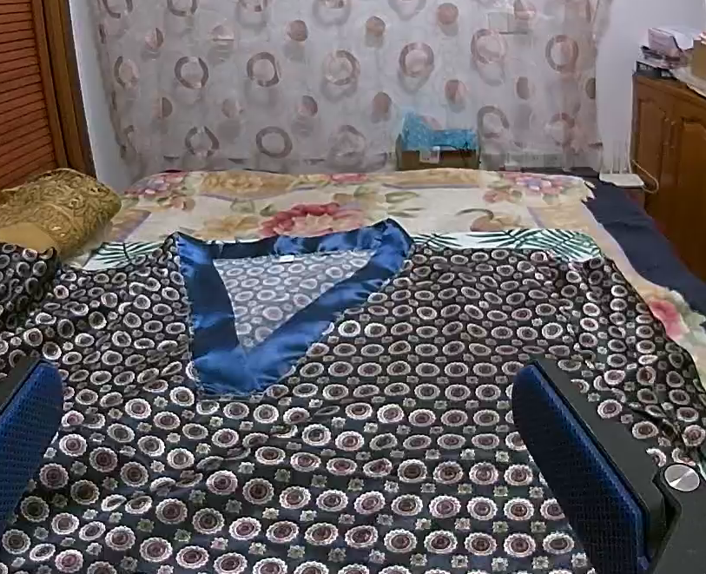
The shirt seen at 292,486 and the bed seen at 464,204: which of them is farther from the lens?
the bed
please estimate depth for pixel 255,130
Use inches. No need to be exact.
86 in
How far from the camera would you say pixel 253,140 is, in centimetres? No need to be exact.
221 cm
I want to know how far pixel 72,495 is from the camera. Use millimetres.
267 mm
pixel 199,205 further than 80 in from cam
nope
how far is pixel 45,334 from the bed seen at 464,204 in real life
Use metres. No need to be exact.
1.14 m
